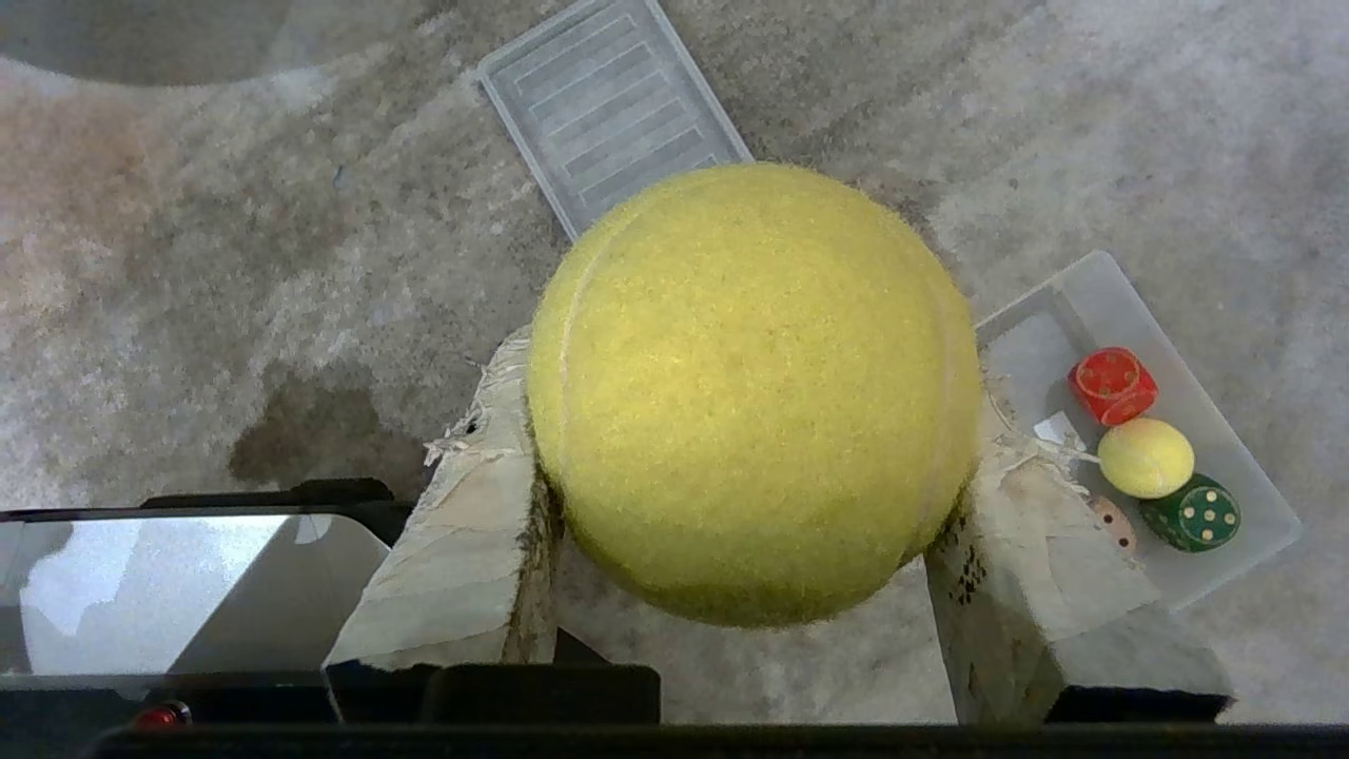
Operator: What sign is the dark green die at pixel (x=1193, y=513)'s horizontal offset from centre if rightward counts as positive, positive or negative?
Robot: positive
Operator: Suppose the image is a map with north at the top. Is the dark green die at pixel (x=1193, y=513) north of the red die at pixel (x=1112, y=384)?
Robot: no
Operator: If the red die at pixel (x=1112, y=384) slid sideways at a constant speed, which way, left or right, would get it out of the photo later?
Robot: left
